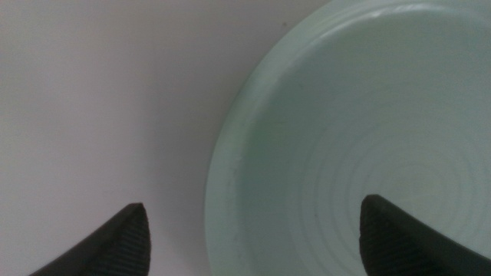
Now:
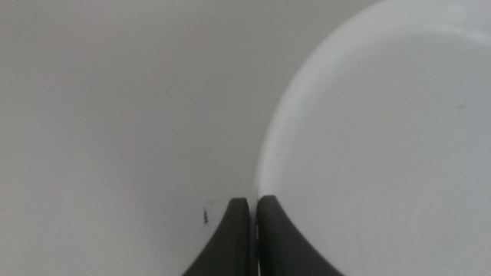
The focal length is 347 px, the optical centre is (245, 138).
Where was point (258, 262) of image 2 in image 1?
on the gripper
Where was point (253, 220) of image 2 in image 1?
on the gripper
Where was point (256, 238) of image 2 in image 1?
on the gripper
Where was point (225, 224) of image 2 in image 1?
on the gripper
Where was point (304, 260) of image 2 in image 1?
on the gripper
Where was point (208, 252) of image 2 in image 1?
on the gripper
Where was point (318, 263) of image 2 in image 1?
on the gripper
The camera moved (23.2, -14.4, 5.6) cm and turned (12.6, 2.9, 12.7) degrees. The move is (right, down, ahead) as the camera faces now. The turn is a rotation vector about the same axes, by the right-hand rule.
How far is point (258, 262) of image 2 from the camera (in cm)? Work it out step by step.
Same point in image 1: it moves with the camera, so can't triangulate
Depth by eye ~ 11.0 cm
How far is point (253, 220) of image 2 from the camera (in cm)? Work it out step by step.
Same point in image 1: it moves with the camera, so can't triangulate
Depth by eye ~ 13.6 cm
